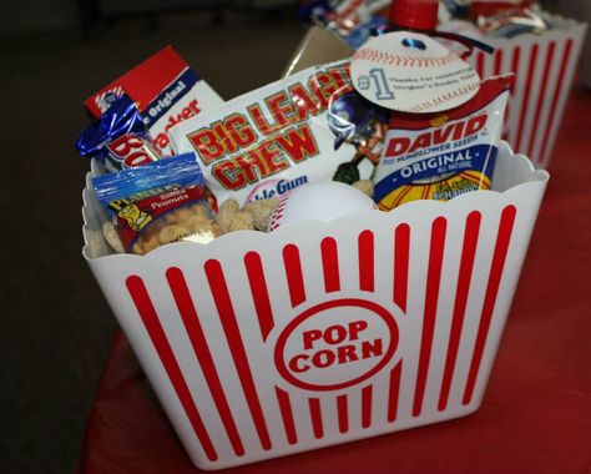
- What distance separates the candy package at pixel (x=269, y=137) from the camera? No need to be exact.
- 63 cm
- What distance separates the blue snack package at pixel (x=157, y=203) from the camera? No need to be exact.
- 56 cm
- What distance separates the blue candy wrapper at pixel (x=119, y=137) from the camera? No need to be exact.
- 60 cm
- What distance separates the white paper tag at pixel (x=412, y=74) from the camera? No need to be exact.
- 60 cm
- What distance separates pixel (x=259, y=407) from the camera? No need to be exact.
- 57 cm
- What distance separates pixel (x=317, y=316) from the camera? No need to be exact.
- 53 cm
